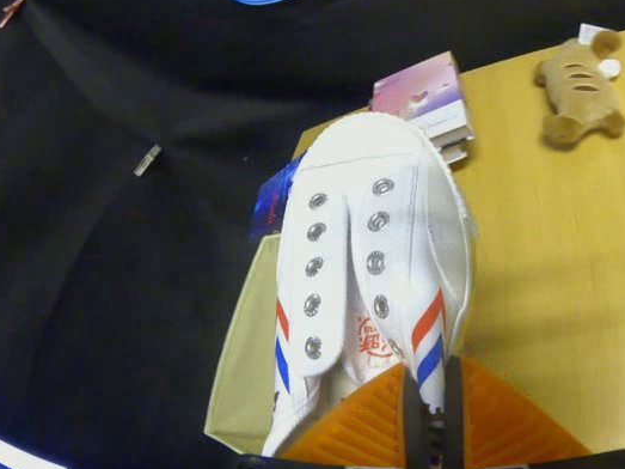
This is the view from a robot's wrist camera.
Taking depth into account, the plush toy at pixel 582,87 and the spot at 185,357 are 108.7 cm apart.
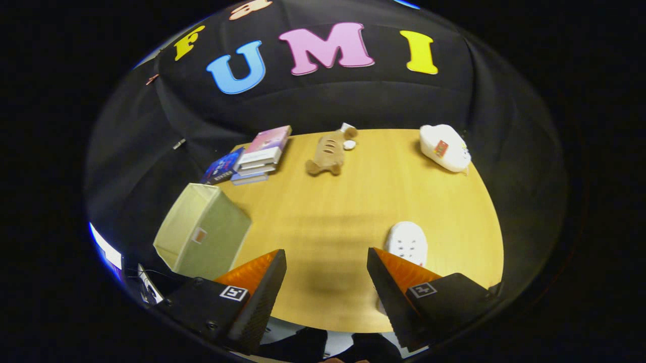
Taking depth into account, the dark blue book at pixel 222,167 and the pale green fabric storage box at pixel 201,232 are 44.9 cm apart.
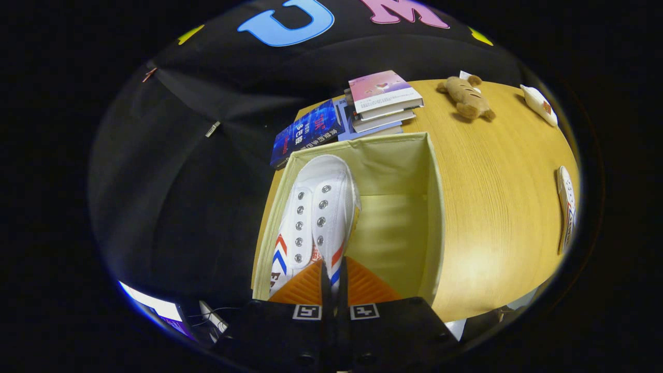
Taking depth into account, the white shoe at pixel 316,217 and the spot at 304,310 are 9.4 cm apart.
